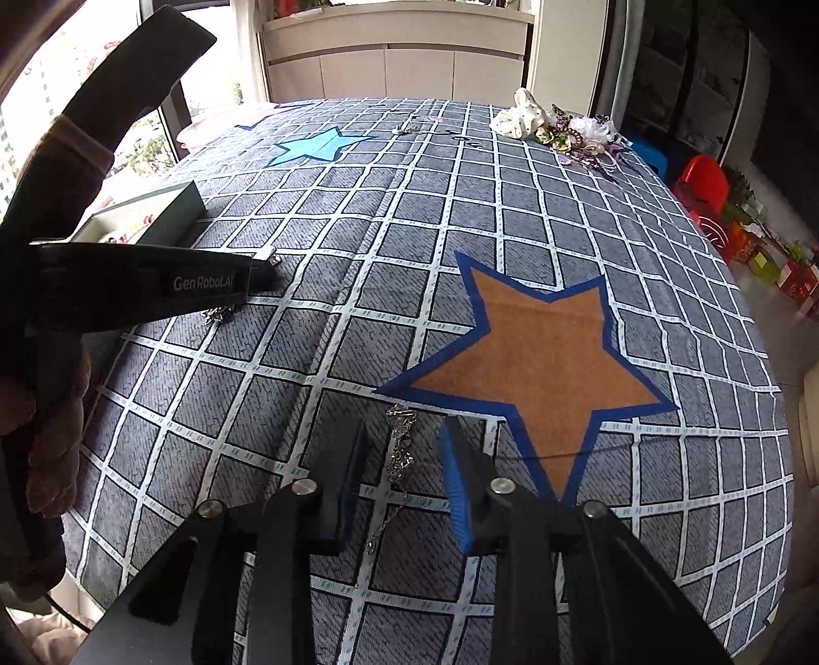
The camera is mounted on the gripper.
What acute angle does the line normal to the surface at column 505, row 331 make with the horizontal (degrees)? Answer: Around 89 deg.
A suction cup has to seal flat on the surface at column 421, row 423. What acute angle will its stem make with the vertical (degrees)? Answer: Around 0 deg.
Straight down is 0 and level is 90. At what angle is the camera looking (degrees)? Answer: Around 36 deg.
